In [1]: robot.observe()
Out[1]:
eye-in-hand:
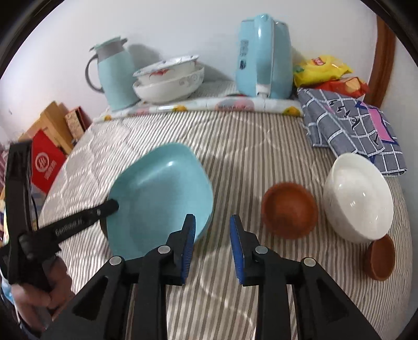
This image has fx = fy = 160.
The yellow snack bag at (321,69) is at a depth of 263 mm.
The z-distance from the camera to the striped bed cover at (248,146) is 265 mm.
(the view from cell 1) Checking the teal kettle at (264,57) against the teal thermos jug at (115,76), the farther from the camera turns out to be the teal thermos jug.
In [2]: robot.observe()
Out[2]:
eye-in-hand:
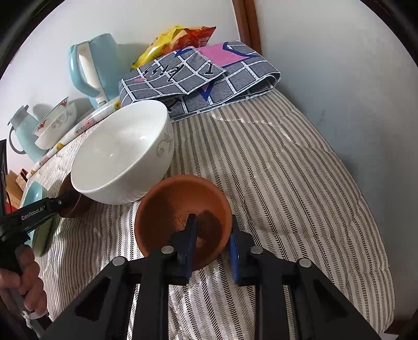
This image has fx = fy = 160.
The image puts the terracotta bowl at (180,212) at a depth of 127 mm.
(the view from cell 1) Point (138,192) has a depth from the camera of 215 mm.
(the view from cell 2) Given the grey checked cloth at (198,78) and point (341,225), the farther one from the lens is the grey checked cloth at (198,78).
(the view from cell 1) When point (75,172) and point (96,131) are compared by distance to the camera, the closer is point (75,172).
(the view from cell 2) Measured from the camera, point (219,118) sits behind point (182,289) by 103 mm.
